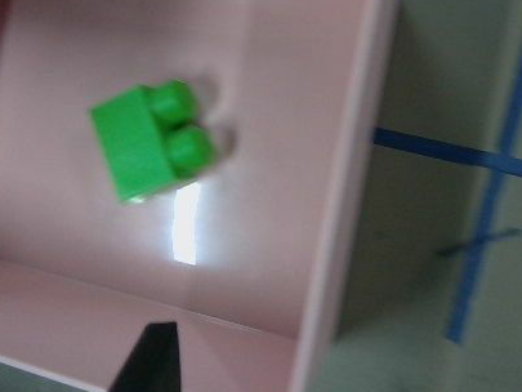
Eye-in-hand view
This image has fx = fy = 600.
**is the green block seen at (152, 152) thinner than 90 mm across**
yes

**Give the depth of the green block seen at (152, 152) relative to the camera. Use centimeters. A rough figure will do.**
That's 35 cm.

